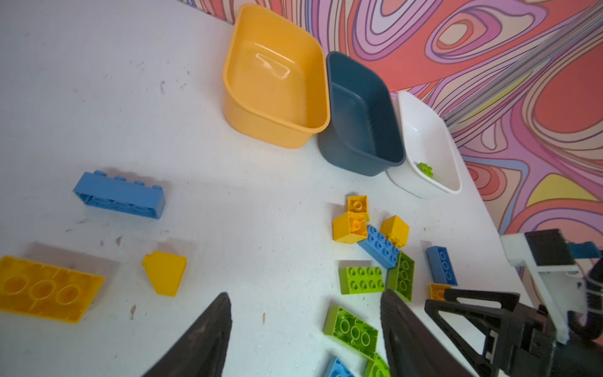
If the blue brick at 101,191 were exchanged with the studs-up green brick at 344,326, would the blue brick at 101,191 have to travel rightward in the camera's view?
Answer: yes
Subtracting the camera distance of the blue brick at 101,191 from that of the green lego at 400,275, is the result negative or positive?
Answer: positive
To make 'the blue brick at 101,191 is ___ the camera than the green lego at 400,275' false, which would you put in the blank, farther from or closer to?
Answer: farther from
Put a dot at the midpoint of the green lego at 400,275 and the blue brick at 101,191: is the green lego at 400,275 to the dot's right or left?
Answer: right
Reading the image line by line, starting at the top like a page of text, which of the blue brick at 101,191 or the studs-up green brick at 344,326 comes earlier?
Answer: the blue brick
